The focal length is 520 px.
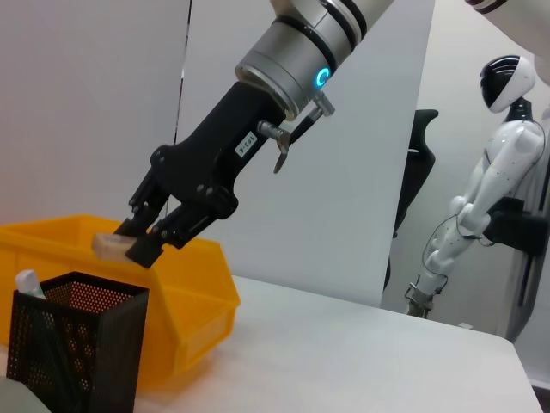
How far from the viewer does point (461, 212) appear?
1899mm

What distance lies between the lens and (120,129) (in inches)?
30.27

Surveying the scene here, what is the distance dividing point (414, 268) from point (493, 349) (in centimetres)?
186.2

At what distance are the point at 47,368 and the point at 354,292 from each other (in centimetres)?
58.3

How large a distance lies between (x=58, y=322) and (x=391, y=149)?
1.985 ft

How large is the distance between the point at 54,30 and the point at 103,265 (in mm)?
434

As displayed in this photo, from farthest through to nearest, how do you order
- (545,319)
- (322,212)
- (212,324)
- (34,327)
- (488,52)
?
(488,52)
(545,319)
(322,212)
(212,324)
(34,327)

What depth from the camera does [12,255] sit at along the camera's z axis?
1.642 ft

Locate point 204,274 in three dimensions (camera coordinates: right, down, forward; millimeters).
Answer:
(-71, 73, 579)

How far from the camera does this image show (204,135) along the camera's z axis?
15.41 inches

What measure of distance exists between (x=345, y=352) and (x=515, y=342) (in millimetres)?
1532

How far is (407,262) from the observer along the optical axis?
2.542 metres

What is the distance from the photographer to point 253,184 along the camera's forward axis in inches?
35.24

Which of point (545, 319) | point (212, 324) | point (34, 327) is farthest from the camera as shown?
point (545, 319)

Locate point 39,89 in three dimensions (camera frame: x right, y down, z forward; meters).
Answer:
(-0.333, -0.171, 0.765)

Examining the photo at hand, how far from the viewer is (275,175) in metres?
0.884

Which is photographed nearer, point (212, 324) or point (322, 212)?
point (212, 324)

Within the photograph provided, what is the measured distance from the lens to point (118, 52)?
736 millimetres

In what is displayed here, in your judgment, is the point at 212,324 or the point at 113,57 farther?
the point at 113,57

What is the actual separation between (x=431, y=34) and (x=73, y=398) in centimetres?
238.2

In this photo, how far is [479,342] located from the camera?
0.748 m

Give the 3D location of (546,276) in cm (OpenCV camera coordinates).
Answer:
(97.1, 23.9, 185.1)

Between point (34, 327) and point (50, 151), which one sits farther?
point (50, 151)
